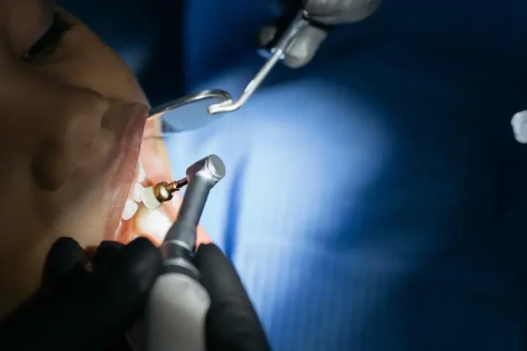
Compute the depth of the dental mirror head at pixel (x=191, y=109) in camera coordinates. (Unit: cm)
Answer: The camera is 29.2 centimetres from the dental mirror head at pixel (x=191, y=109).
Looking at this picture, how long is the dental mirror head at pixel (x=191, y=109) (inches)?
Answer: About 0.9 inches.
